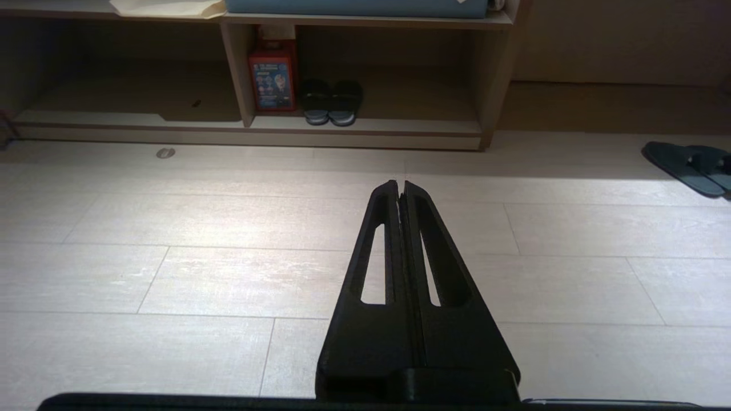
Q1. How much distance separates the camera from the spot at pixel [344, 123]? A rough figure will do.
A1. 124 centimetres.

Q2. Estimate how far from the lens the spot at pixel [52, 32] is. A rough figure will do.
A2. 138 centimetres.

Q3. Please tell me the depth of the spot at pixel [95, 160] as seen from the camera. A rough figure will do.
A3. 121 centimetres.

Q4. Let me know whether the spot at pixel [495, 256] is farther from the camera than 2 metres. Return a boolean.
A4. False

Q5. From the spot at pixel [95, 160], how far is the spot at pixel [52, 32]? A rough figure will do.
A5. 60 centimetres.

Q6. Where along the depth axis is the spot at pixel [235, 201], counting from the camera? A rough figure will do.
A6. 110 centimetres.

